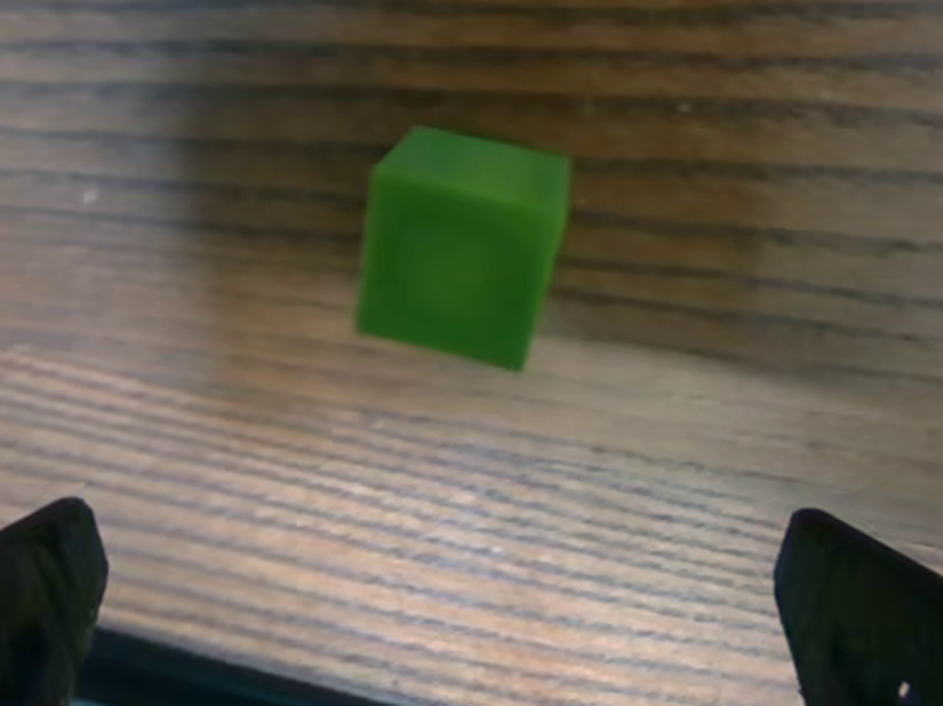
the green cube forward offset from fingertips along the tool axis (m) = 0.022
